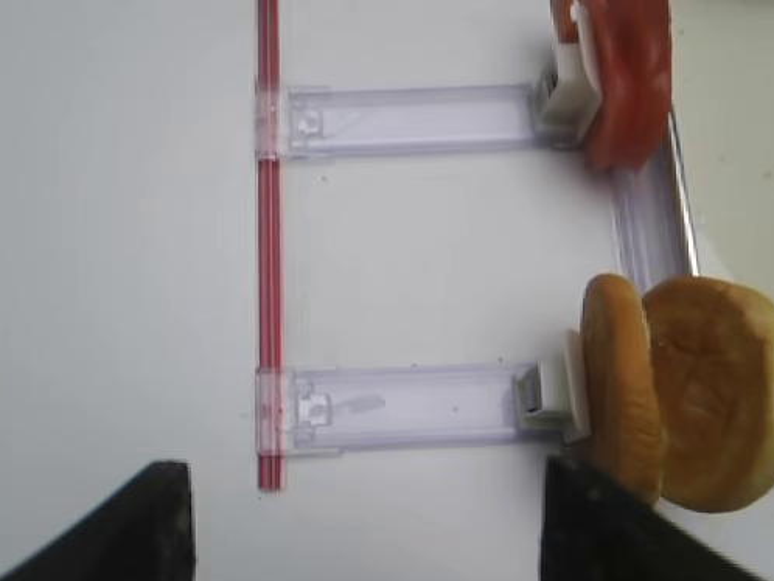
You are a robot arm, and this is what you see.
**Question:** Looking at this frame, should the TCP go left to align with the plain bun halves near x=695, y=396?
A. No
B. Yes
**Answer:** A

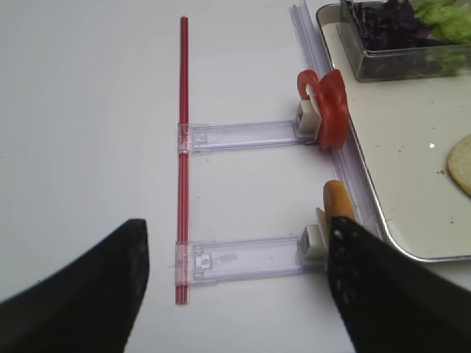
**Question:** Looking at this frame, should the TCP go left to align with the tray stand tomato slices near x=327, y=110?
A. Yes
B. No
**Answer:** B

